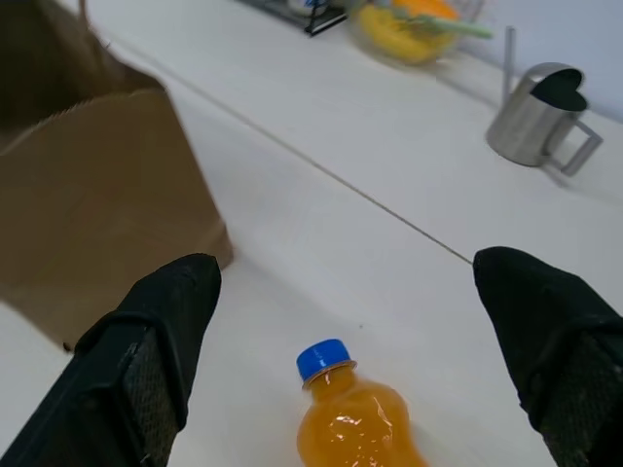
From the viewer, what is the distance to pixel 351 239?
329 mm

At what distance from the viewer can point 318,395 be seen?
19.9 centimetres

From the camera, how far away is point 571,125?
41.8 centimetres

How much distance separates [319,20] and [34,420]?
0.62m

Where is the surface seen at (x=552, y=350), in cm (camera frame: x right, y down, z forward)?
(4.4, 2.1, 6.8)

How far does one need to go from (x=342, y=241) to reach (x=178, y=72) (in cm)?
28.4

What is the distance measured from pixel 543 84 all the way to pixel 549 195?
11.8 centimetres

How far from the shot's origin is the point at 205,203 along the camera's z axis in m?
0.24

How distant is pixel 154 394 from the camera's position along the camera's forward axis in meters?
0.07

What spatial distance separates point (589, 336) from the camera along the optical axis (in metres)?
0.06

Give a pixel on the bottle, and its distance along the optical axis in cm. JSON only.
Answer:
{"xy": [352, 421], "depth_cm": 17.8}

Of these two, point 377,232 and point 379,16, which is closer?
point 377,232

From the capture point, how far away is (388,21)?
519 millimetres

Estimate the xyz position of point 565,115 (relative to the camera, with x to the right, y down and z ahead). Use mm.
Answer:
(276, -127, 407)

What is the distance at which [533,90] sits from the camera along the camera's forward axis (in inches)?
15.81

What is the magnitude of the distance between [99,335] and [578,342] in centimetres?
8.1

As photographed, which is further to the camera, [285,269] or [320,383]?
[285,269]

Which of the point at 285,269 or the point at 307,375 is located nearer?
the point at 307,375
